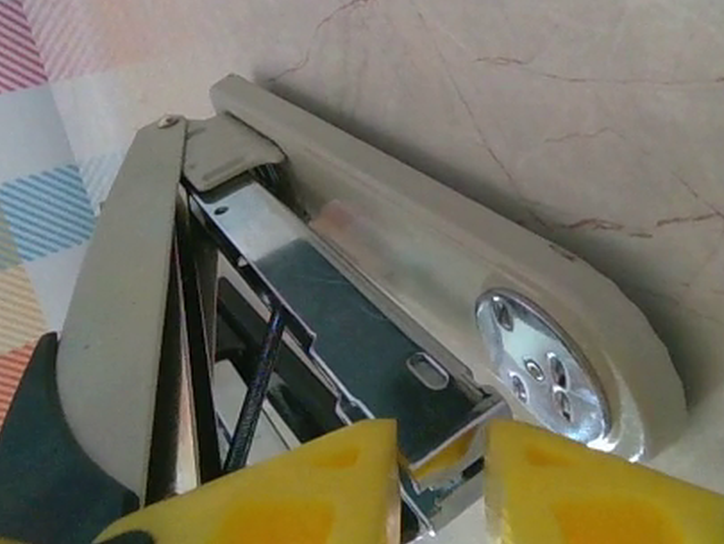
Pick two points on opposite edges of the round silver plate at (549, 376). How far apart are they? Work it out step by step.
Physical size ≈ 2.8 cm
Edges: (483, 294), (597, 439)
Size in the image = √((597 - 483)² + (439 - 294)²) = 184 px
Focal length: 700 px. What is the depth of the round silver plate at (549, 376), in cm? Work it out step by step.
Distance = focal length × physical size / size in the image = 700 × 2.8 / 184 = 10.7 cm
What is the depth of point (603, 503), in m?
0.070
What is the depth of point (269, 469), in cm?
7.5
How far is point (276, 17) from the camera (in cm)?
17.9
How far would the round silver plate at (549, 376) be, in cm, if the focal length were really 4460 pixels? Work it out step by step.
Distance = focal length × physical size / size in the image = 4460 × 2.8 / 184 = 67.9 cm
